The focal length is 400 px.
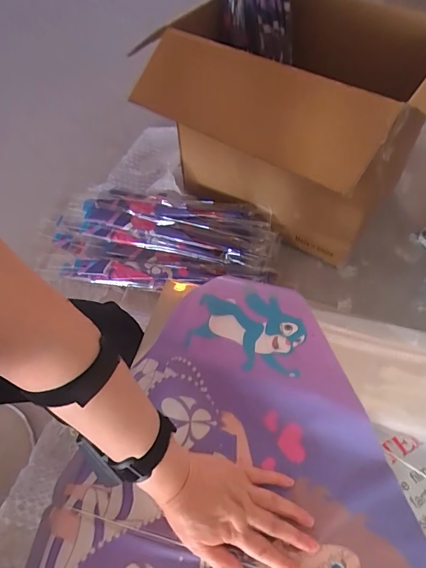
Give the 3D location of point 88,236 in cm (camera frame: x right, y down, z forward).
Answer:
(-37.7, -14.4, 120.3)

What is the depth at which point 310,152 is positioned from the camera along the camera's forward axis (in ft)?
3.56

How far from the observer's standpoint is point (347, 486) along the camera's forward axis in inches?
17.58

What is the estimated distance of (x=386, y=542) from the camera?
1.377 feet

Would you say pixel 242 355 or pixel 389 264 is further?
pixel 389 264

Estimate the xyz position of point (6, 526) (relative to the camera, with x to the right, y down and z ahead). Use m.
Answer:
(-0.422, 0.494, 0.808)

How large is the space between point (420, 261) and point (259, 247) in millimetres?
469

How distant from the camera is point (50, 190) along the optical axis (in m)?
1.23

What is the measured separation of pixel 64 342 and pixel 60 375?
0.04m

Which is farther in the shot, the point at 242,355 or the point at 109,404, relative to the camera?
the point at 242,355

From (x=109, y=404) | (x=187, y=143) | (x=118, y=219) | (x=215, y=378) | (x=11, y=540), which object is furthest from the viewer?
(x=187, y=143)

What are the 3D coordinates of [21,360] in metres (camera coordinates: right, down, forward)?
(-0.146, 0.058, 0.303)

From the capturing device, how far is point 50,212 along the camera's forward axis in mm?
1223

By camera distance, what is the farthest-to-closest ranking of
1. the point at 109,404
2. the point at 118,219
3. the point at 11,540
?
the point at 118,219 → the point at 11,540 → the point at 109,404

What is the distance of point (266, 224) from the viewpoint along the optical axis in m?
1.13

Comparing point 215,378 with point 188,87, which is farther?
point 188,87

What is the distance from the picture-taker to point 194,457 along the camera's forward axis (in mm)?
451

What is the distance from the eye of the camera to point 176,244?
1137 mm

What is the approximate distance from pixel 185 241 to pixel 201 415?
697 millimetres

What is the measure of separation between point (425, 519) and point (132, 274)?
0.88 m

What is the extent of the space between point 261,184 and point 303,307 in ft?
2.64

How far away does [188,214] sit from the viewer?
1180mm

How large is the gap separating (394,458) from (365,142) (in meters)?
0.70
